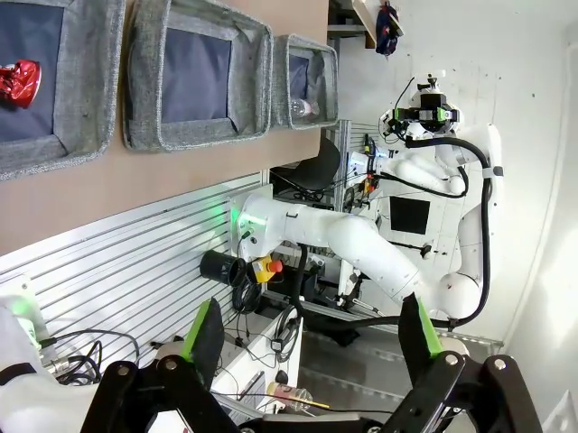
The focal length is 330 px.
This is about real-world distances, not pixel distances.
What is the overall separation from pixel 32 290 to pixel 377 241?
2.505 feet

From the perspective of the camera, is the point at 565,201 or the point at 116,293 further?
the point at 565,201

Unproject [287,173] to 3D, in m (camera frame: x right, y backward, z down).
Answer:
(-0.026, -1.609, -0.235)

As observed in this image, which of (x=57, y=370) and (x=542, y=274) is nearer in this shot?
(x=57, y=370)

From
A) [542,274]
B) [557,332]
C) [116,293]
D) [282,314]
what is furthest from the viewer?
[542,274]

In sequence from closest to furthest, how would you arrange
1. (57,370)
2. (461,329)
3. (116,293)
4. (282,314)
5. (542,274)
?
(57,370) → (116,293) → (282,314) → (542,274) → (461,329)

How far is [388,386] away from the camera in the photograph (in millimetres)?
3011

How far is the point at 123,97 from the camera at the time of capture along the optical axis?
389 mm

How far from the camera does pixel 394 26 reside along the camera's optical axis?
7.438 ft

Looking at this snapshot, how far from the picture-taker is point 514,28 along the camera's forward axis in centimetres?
239.4

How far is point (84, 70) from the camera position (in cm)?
30.9

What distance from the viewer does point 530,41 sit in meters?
2.348

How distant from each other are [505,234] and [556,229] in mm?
614

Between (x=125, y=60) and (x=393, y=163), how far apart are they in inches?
68.72

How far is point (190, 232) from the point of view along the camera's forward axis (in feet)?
2.589

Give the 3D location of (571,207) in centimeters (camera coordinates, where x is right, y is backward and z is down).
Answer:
(257.3, -224.0, -13.0)

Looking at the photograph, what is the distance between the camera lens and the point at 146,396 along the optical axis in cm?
8.9

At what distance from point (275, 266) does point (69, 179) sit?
781 millimetres

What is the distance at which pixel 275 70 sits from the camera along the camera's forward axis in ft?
2.150

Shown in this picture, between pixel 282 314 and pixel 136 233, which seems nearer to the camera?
pixel 136 233

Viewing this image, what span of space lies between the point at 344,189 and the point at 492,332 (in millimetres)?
2926

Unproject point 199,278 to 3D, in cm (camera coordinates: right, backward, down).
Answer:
(-25.5, -85.9, 15.6)

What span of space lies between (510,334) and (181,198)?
3892 millimetres
